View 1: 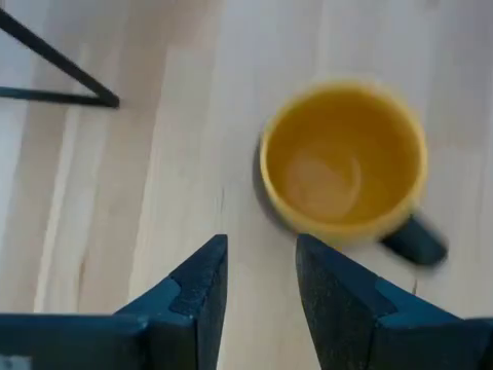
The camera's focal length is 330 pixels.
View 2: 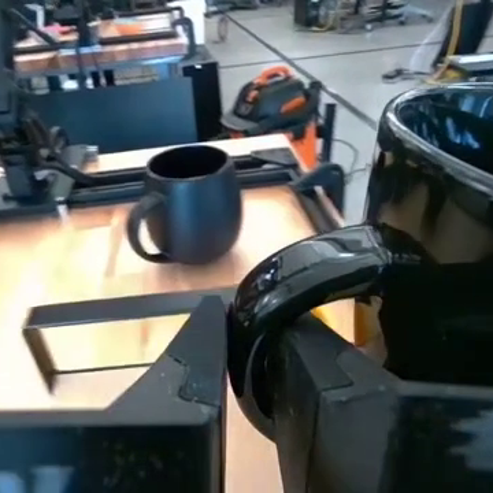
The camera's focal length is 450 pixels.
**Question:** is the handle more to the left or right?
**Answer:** left

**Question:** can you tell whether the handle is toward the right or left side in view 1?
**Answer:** right

